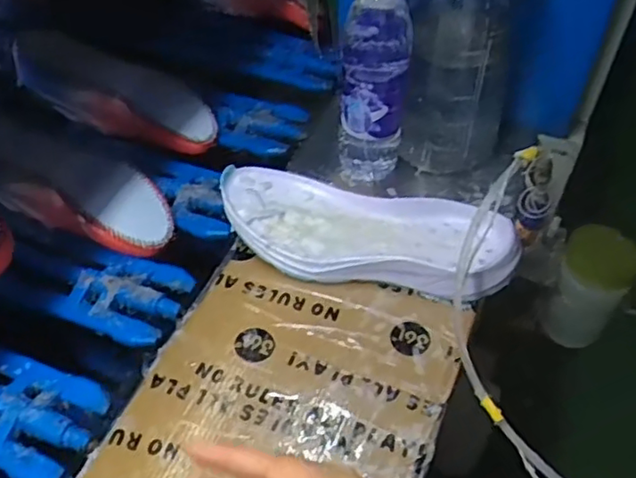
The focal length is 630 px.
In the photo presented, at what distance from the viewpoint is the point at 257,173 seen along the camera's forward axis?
0.624 m

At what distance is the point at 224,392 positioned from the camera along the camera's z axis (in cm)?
51.8

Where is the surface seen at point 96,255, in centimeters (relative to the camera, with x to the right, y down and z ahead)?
(-23.5, 1.7, 67.3)

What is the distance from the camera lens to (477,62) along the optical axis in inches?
23.37

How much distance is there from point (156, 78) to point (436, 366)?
474 mm

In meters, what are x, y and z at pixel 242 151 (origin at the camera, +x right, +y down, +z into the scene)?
(-0.092, -0.107, 0.773)

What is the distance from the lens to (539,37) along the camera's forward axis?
2.224ft

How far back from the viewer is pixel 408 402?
51.3 centimetres

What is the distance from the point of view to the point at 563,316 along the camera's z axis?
0.744 m

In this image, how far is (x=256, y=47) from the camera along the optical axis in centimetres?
89.9

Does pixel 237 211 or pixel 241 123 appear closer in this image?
pixel 237 211

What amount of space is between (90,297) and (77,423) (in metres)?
0.134

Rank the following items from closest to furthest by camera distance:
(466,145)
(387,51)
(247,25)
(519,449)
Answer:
(519,449) < (387,51) < (466,145) < (247,25)

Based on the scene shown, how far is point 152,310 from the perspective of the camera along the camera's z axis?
2.008 feet

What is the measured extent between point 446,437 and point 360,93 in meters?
1.162

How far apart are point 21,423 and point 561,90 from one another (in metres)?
0.631

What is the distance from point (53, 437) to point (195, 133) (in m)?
0.377

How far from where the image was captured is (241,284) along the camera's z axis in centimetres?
59.1

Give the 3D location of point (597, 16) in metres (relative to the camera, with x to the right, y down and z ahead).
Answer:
(0.271, -0.216, 0.616)

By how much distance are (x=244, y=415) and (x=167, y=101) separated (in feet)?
1.349

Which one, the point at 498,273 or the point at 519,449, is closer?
the point at 519,449

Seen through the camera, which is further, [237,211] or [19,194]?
[19,194]

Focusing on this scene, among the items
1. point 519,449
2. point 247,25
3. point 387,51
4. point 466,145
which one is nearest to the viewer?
point 519,449
